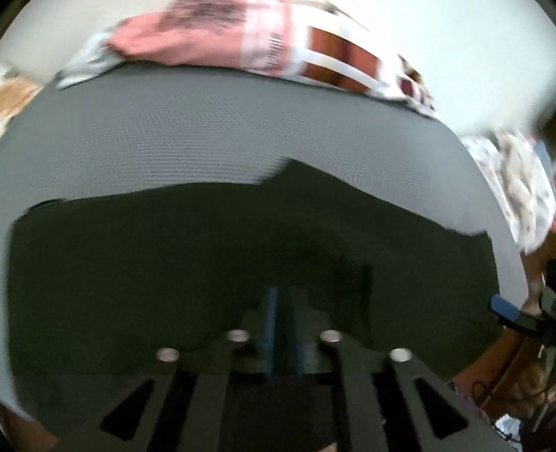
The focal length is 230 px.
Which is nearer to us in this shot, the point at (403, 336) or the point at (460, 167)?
point at (403, 336)
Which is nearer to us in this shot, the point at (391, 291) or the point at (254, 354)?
point at (254, 354)
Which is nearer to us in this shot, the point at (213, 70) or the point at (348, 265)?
point at (348, 265)
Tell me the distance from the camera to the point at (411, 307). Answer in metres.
0.168
